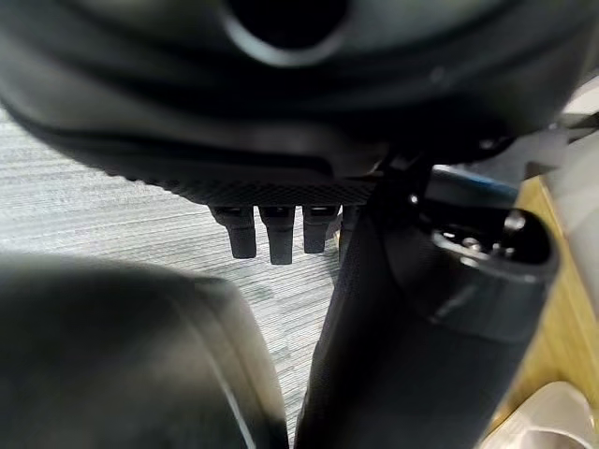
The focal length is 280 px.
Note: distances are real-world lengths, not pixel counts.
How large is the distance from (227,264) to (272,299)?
0.439 feet

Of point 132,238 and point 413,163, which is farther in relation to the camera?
point 132,238

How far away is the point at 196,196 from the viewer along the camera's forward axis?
8.5 cm

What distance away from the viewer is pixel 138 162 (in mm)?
63

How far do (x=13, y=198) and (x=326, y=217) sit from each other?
26.02 inches

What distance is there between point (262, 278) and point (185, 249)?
0.18m

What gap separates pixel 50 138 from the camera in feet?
0.19

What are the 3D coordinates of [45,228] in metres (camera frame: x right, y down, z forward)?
(-0.488, -0.015, 0.517)

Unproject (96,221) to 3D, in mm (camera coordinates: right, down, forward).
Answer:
(-416, -30, 548)

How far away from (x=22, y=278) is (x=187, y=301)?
34mm

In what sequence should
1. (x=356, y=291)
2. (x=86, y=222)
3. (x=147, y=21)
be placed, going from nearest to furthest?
(x=147, y=21), (x=356, y=291), (x=86, y=222)

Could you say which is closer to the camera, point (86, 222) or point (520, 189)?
point (520, 189)

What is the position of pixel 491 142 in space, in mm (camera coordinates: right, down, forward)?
(36, -19, 57)

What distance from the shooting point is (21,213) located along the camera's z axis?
0.50 m

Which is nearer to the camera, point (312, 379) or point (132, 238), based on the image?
point (312, 379)

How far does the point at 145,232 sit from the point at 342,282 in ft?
2.03

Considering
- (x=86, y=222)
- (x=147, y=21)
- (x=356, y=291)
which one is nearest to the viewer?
(x=147, y=21)

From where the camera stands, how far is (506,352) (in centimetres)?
5.0

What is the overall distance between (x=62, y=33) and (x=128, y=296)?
0.05 meters

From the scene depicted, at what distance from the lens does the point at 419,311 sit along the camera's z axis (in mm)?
49

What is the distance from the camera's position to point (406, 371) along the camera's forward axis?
2.11 inches

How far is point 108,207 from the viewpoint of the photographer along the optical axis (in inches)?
22.13

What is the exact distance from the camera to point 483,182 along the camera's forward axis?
0.185 ft
